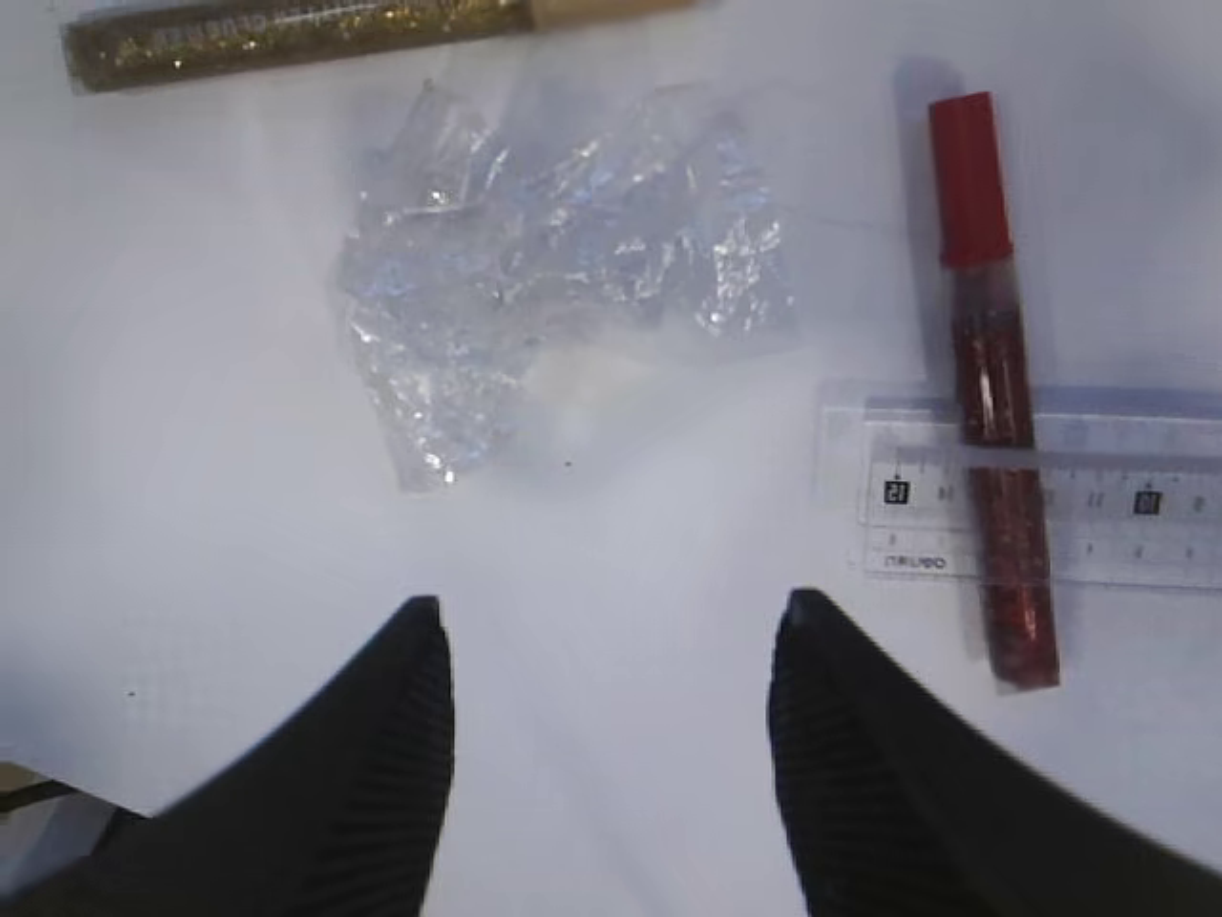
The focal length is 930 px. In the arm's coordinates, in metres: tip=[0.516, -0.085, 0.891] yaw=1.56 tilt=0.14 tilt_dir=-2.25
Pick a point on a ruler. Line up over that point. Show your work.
Ruler: pixel (1131, 482)
Where the gripper would land: (644, 389)
Offset right in the image ≈ 0.101 m
Offset up in the image ≈ -0.012 m
Image right, in the arm's axes = (cos(yaw), sin(yaw)) = (cos(1.56), sin(1.56)) = (0.011, 1.000)
Image up, in the arm's axes = (-sin(yaw), cos(yaw)) = (-1.000, 0.011)
Move = offset right × image right + offset up × image up = 0.101 × (0.011, 1.000) + (-0.012) × (-1.000, 0.011) = (0.013, 0.101) m
Goal = tip + move = (0.516, -0.085) + (0.013, 0.101) = (0.529, 0.016) m
Distance to move = √(0.013² + 0.101²) = 0.102 m
Lined up before the move (within 0.02 m)? 0.102 ≥ 0.02, so no
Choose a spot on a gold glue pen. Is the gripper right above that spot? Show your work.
Gold glue pen: pixel (134, 48)
Where the gripper would land: (644, 389)
Offset right in the image ≈ -0.107 m
Offset up in the image ≈ 0.072 m
Image right, in the arm's axes = (cos(yaw), sin(yaw)) = (cos(1.56), sin(1.56)) = (0.011, 1.000)
Image up, in the arm's axes = (-sin(yaw), cos(yaw)) = (-1.000, 0.011)
Move = offset right × image right + offset up × image up = -0.107 × (0.011, 1.000) + 0.072 × (-1.000, 0.011) = (-0.073, -0.106) m
Goal = tip + move = (0.516, -0.085) + (-0.073, -0.106) = (0.443, -0.191) m
Distance to move = √((-0.073)² + (-0.106)²) = 0.129 m
Lined up (within 0.02 m)? 0.129 ≥ 0.02, so no
